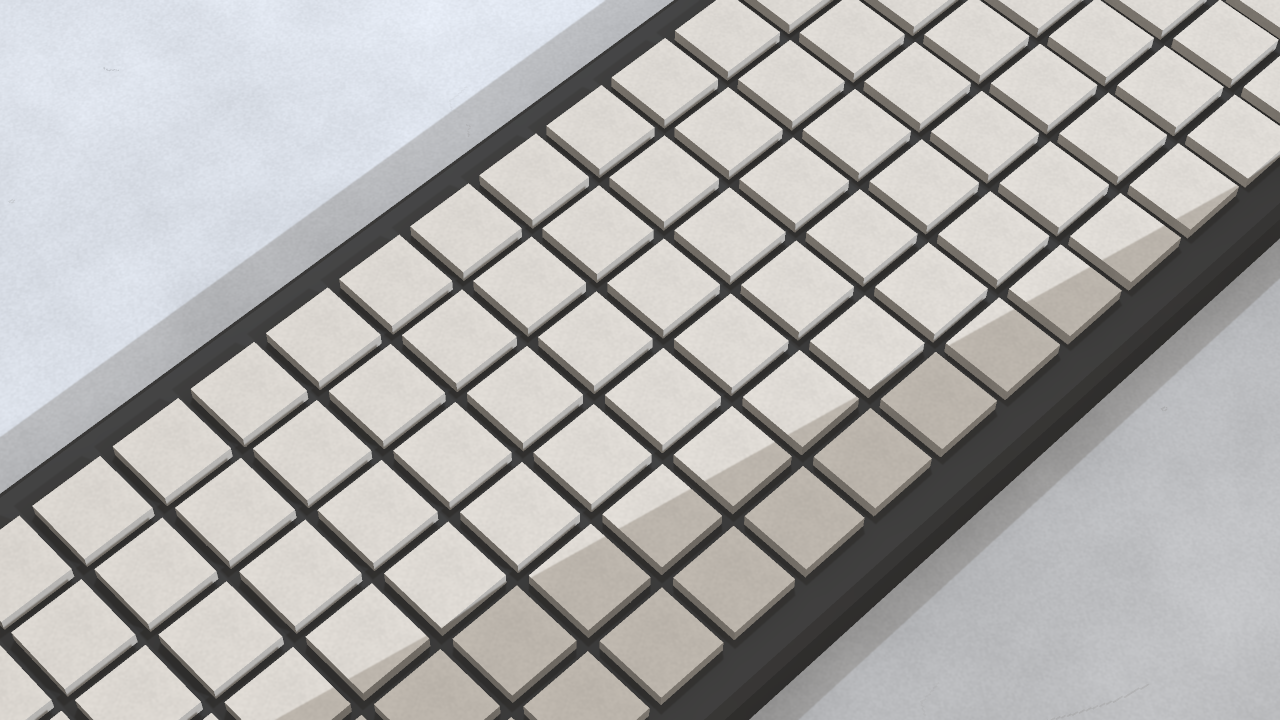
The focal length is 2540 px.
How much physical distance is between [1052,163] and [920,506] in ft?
0.287

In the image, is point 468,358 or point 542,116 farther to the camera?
point 542,116

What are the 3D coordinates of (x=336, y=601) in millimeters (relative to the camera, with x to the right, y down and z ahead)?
(-56, 45, 472)

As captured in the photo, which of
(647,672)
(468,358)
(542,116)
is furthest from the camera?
(542,116)

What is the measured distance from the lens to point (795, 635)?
0.469 metres

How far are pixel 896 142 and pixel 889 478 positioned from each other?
3.24 inches

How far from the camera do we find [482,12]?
0.572 m

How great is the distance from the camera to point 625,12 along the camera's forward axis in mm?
573

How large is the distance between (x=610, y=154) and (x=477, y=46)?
2.20 inches

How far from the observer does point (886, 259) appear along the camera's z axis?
514 millimetres

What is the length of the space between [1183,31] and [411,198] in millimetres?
170

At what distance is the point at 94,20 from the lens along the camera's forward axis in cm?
56.9

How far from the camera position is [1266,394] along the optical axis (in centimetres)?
51.7

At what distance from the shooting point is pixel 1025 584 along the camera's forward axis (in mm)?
491

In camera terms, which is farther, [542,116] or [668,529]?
[542,116]

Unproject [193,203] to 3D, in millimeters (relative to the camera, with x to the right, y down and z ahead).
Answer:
(-95, -33, 541)

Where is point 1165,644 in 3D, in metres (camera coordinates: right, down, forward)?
(0.100, 0.054, 0.484)

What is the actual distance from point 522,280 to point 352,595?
0.251 feet

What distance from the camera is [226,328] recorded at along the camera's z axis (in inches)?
20.00

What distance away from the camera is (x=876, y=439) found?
1.606 feet

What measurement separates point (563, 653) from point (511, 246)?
95 millimetres

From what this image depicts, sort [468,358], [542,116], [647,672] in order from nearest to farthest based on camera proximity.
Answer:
[647,672] → [468,358] → [542,116]
